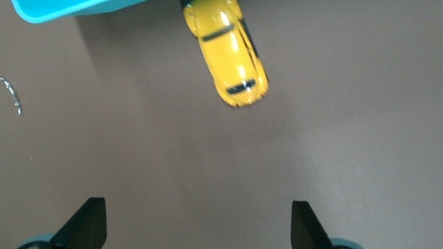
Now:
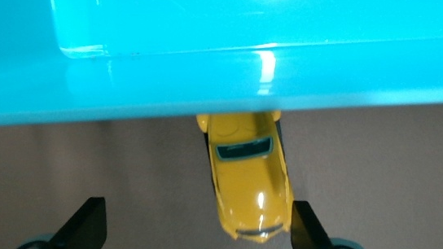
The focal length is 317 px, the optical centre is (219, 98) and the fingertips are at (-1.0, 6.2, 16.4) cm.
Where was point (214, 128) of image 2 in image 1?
[197, 28]
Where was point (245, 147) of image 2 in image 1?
[218, 32]
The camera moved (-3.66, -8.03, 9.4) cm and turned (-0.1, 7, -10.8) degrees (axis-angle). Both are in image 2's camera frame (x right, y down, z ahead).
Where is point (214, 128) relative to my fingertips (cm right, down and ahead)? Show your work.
Same point in image 1: (197, 28)
Lens distortion: small
Without the rotation = (197, 28) rotated by (0.1, -7, 10.8) degrees = (172, 20)
Shift in y = 20 - 128 = -108 px
Pixels from centre = 20 - 98 = -78 px
Depth = (focal length · move down - pixels from centre · move ahead) / shift = (317 · (-8.03) - (-78) · 9.4) / (-108) = (-2545.51 - (-733.2)) / (-108) = -1812.31 / (-108) = 16.8 cm
Right of the camera = (x - centre x) · depth / focal length = (214 - 219) · 16.8 / 317 = -0.3 cm
Down from the camera = (y - centre y) · depth / focal length = (128 - 98) · 16.8 / 317 = 1.6 cm
From the fingertips = (right, down, depth) - fingertips = (-0.3, 1.6, 16.8) - (-1.0, 6.2, 16.4) = (0.7, -4.6, 0.4) cm
Between the fingers? no
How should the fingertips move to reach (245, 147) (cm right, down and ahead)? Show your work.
Same point in image 1: (218, 32)
Lens distortion: small
Without the rotation = (218, 32) rotated by (0.1, -7, 10.8) degrees = (192, 28)
Shift in y = 28 - 147 = -119 px
Pixels from centre = 28 - 98 = -70 px
Depth = (focal length · move down - pixels from centre · move ahead) / shift = (317 · (-8.03) - (-70) · 9.4) / (-119) = (-2545.51 - (-658)) / (-119) = -1887.51 / (-119) = 15.9 cm
Right of the camera = (x - centre x) · depth / focal length = (245 - 219) · 15.9 / 317 = 1.3 cm
Down from the camera = (y - centre y) · depth / focal length = (147 - 98) · 15.9 / 317 = 2.5 cm
From the fingertips = (right, down, depth) - fingertips = (1.3, 2.5, 15.9) - (-1.0, 6.2, 16.4) = (2.3, -3.7, -0.5) cm
Between the fingers? no
